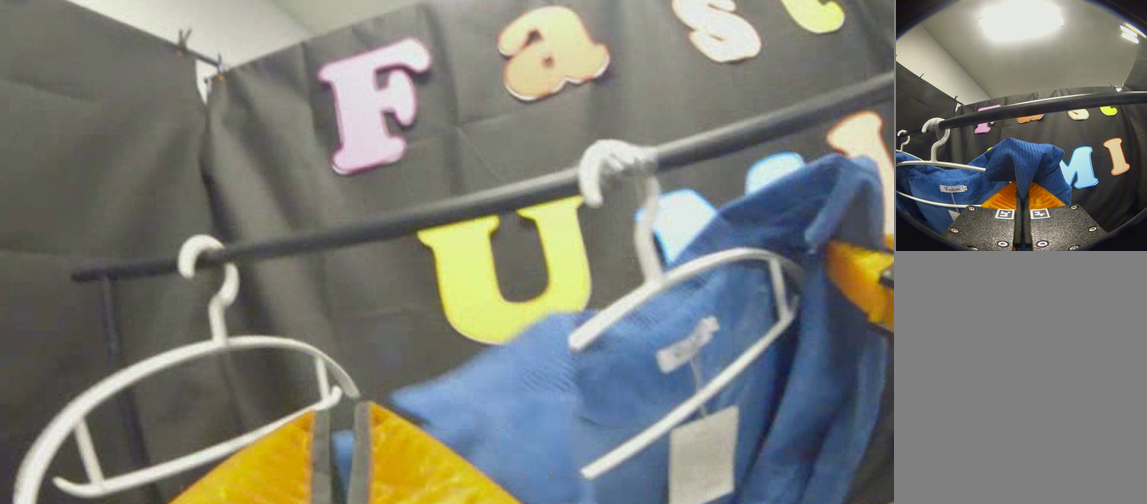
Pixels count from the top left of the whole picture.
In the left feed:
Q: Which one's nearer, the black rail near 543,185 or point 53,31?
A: the black rail near 543,185
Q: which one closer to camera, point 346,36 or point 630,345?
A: point 630,345
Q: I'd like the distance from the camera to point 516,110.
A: 108.1 cm
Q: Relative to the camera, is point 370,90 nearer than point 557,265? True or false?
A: false
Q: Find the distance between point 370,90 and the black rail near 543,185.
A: 99.4 cm
